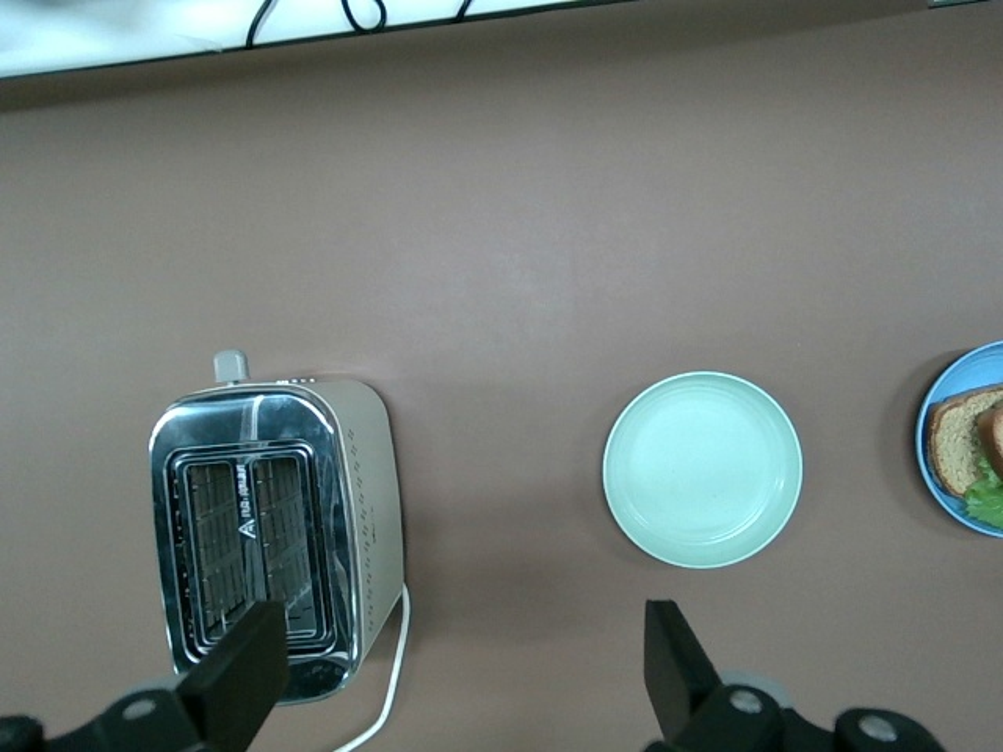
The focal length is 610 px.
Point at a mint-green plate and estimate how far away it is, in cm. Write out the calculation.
Location: (704, 470)
Opposite edges: (602, 470), (803, 470)
Size in the image = 803 − 602 = 201 px
Physical size ≈ 20.1 cm
Depth = focal length × physical size ÷ size in the image = 610 × 20.1 ÷ 201 = 61.0 cm
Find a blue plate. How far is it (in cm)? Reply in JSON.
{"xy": [952, 379], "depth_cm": 60.3}
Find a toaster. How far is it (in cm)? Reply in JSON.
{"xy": [278, 533], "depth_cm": 47.9}
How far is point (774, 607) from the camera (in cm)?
62.9
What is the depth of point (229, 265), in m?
0.636
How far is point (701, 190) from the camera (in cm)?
61.7
